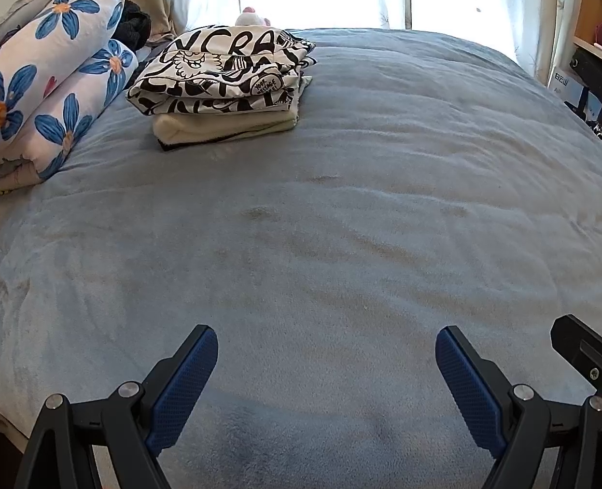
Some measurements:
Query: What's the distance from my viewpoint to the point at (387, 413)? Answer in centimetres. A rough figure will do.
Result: The z-distance from the camera to the point at (387, 413) is 17 centimeters.
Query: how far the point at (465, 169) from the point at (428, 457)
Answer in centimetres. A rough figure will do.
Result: A straight line from the point at (465, 169) to the point at (428, 457) would be 31 centimeters long.
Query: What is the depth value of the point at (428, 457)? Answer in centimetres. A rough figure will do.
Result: The range from the camera to the point at (428, 457) is 14 centimeters.
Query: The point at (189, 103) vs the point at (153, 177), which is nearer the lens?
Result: The point at (189, 103) and the point at (153, 177) differ in depth, and the closer of them is the point at (153, 177).
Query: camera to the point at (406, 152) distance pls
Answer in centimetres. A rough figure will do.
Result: Looking through the camera, the point at (406, 152) is about 34 centimeters away.
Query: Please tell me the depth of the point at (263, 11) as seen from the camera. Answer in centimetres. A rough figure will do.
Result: The distance between the lens and the point at (263, 11) is 105 centimeters.
